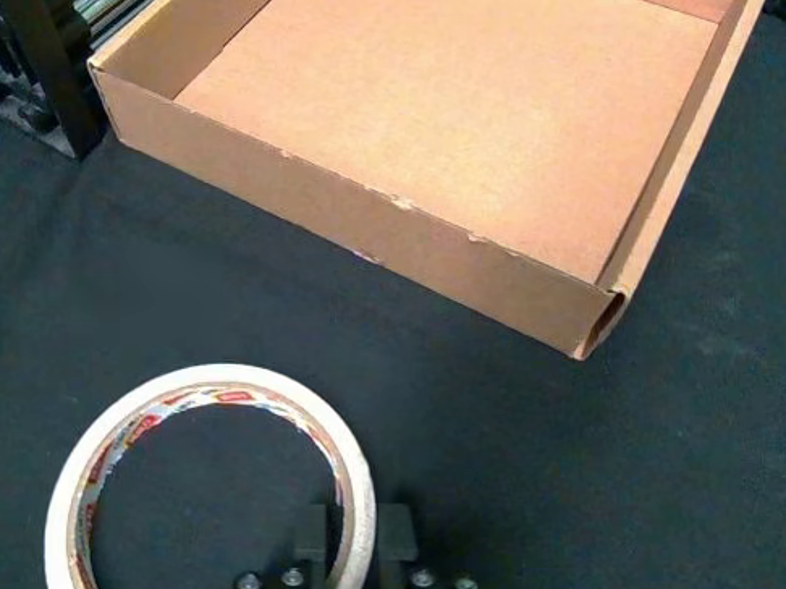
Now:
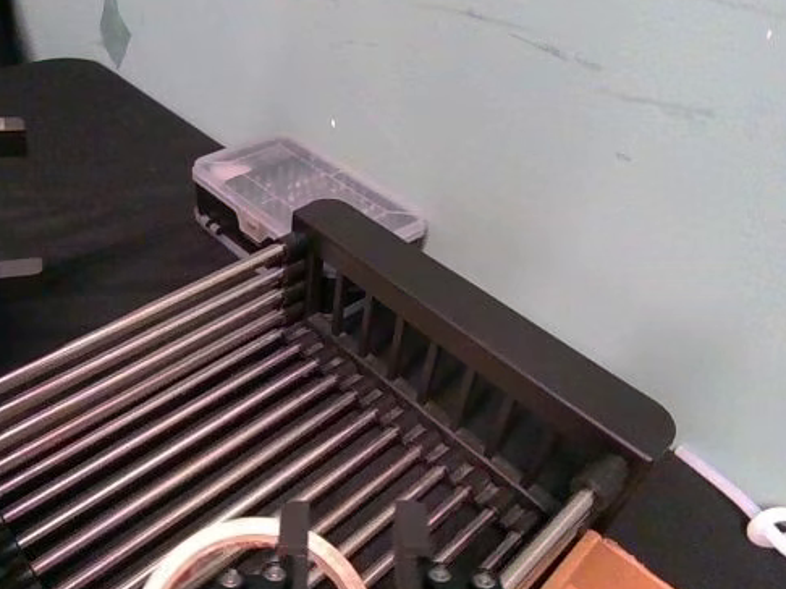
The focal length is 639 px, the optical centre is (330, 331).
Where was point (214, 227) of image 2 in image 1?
out of view
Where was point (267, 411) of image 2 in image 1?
out of view
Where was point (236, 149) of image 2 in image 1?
out of view
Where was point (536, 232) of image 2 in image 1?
out of view
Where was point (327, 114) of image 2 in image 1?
out of view
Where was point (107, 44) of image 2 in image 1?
out of view
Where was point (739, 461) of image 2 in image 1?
out of view
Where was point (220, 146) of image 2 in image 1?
out of view
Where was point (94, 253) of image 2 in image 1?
out of view
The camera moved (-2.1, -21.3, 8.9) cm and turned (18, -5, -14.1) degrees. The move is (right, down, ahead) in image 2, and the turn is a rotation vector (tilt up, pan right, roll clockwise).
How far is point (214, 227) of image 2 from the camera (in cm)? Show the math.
Same point in image 1: out of view, so can't triangulate
Depth ≈ 47.4 cm
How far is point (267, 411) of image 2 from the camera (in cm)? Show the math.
Same point in image 1: out of view, so can't triangulate
Depth ≈ 35.6 cm
